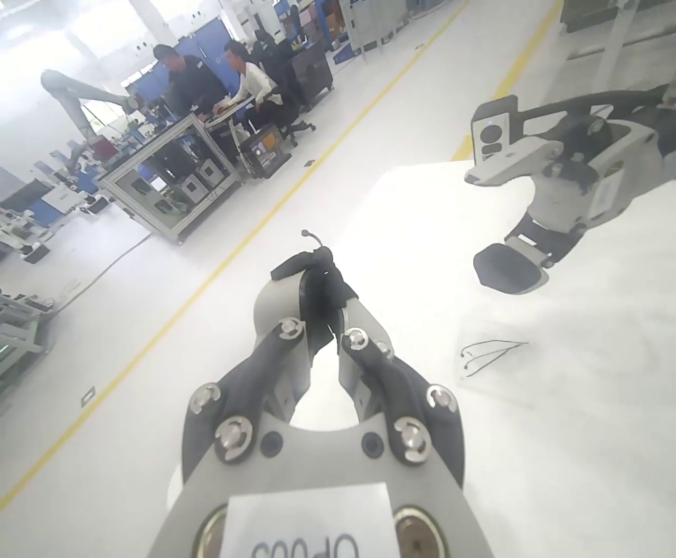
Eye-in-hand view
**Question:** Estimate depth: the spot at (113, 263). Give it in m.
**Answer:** Roughly 3.44 metres.

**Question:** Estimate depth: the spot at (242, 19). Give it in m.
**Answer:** Roughly 3.33 metres.

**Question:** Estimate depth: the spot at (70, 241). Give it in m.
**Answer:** Roughly 4.58 metres.

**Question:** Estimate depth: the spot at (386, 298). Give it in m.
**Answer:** Roughly 0.49 metres.

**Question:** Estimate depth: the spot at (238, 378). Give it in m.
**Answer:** Roughly 0.08 metres.

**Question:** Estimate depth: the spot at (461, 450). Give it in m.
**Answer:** Roughly 0.06 metres.

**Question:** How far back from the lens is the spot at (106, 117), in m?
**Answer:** Roughly 2.89 metres.

